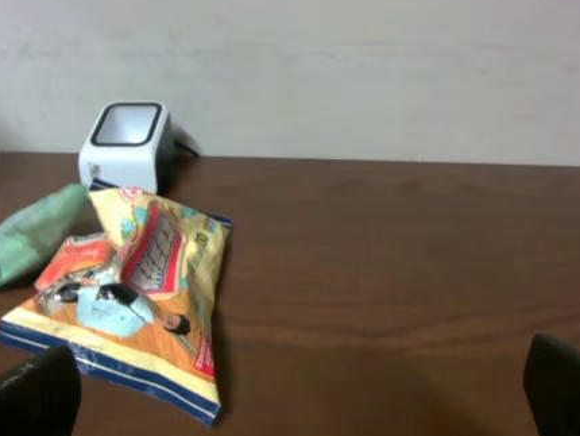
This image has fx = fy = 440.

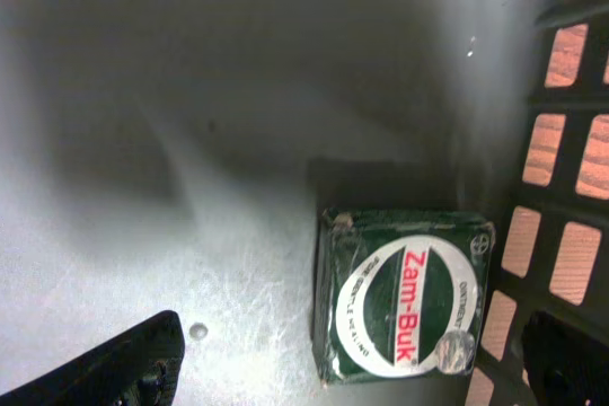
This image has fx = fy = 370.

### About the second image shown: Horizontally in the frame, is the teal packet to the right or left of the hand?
right

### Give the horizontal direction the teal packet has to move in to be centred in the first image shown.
right

